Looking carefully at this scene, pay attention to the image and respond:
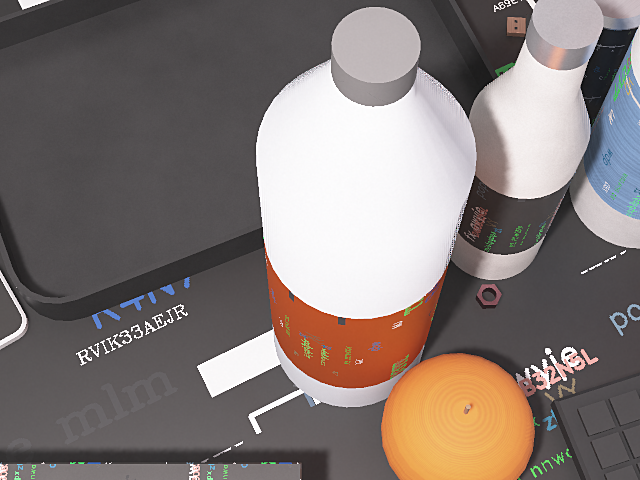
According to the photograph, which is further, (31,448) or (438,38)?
(438,38)

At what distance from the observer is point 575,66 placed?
1.635ft

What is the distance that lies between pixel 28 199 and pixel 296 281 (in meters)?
0.266

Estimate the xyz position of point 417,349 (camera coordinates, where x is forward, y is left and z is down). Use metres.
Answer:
(0.614, -0.051, 0.058)

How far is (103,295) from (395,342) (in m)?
0.189

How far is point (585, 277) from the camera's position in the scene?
2.271ft

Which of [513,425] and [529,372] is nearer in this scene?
[513,425]

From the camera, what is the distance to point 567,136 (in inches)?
21.59

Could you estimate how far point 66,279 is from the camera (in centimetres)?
68.6

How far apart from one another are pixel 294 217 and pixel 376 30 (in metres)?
0.088

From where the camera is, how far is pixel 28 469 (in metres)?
0.571

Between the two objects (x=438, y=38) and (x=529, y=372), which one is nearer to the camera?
(x=529, y=372)

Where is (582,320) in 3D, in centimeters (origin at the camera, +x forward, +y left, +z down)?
(68.2, -15.4, 4.7)

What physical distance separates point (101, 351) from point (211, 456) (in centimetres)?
9.0

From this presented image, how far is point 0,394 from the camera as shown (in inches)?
26.08

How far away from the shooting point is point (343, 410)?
25.98 inches

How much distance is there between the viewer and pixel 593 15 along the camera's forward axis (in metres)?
0.490
